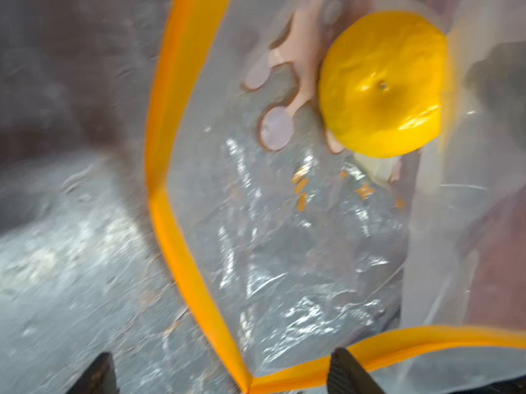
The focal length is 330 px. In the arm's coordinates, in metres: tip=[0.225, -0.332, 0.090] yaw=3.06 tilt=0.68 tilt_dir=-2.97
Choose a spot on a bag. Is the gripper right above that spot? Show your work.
Bag: pixel (290, 244)
Spot straight below the gripper: (120, 253)
Error right in the picture ≈ 0.120 m
Error up in the picture ≈ -0.034 m (as if seen from straight overhead; perspective puts the point's pixel above the landing spot)
Picture right, in the arm's axes = (cos(yaw), sin(yaw)) = (cos(3.06), sin(3.06)) = (-0.997, 0.082)
Picture up, in the arm's axes = (-sin(yaw), cos(yaw)) = (-0.082, -0.997)
Move = error right × picture right + error up × picture up = 0.120 × (-0.997, 0.082) + (-0.034) × (-0.082, -0.997) = (-0.117, 0.044) m
New position = tip + move = (0.225, -0.332) + (-0.117, 0.044) = (0.108, -0.288) m
Distance to move = √((-0.117)² + 0.044²) = 0.125 m
Lined up (within 0.02 m)? 0.125 ≥ 0.02, so no
